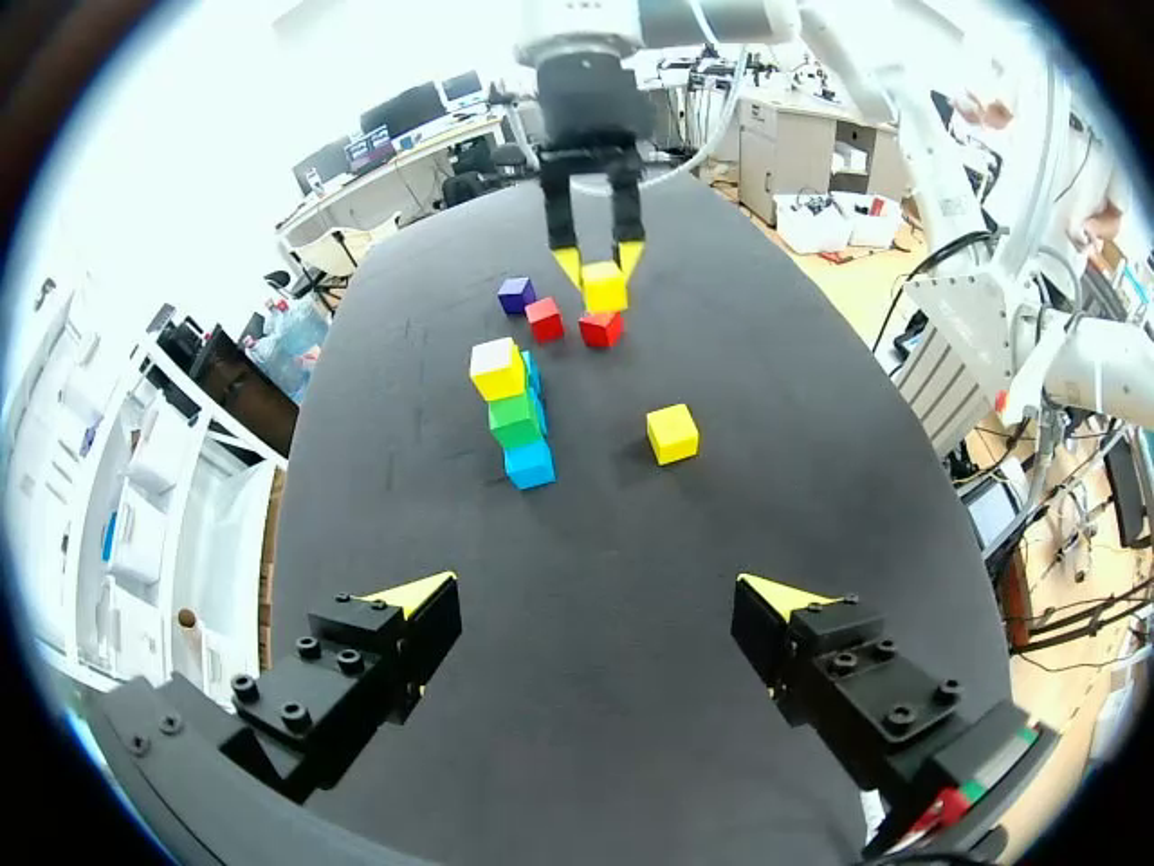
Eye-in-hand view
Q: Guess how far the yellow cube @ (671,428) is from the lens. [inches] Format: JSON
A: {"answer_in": 10.8}
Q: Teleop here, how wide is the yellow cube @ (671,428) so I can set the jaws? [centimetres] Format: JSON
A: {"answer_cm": 3.6}
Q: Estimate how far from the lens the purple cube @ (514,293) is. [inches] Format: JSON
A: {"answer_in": 15.3}
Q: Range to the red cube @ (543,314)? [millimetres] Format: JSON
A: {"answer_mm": 359}
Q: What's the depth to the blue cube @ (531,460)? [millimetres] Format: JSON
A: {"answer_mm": 276}
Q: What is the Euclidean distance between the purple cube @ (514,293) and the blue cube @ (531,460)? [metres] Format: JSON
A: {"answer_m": 0.214}
